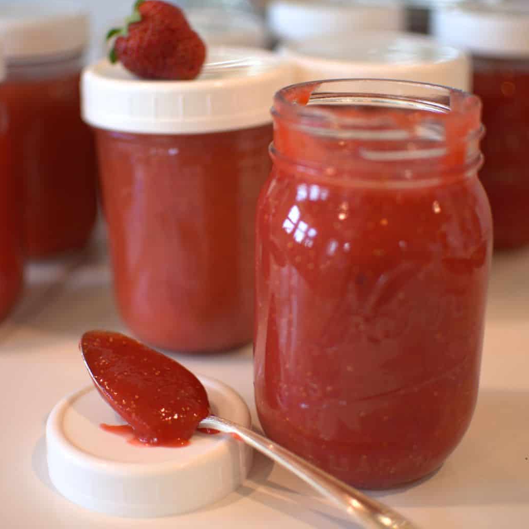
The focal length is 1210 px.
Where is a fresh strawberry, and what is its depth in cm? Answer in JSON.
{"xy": [157, 42], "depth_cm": 49.1}
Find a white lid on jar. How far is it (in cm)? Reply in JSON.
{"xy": [186, 100], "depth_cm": 48.1}
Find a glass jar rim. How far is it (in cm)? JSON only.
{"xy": [379, 128], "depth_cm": 38.9}
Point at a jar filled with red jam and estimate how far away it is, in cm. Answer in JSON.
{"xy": [372, 278], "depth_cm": 39.7}
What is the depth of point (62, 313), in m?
0.575
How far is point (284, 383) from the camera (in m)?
0.425
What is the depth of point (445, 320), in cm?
40.5
